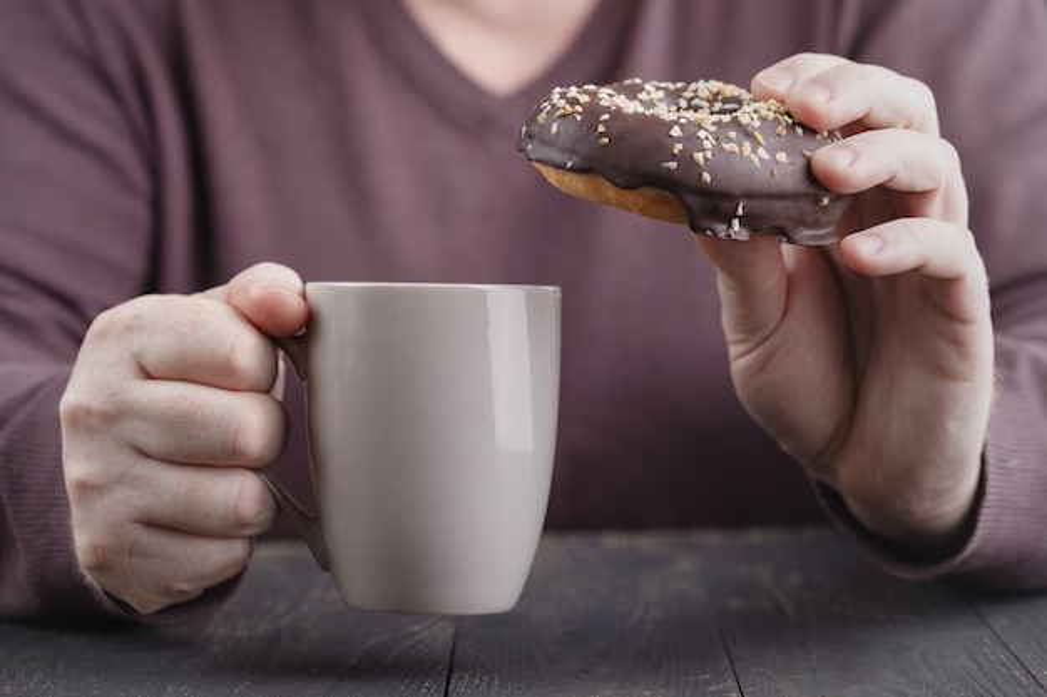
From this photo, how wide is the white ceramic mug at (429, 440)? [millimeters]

92 mm

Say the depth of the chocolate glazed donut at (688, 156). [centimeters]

55.0 cm

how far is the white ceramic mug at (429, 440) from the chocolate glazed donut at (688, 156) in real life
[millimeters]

118 mm

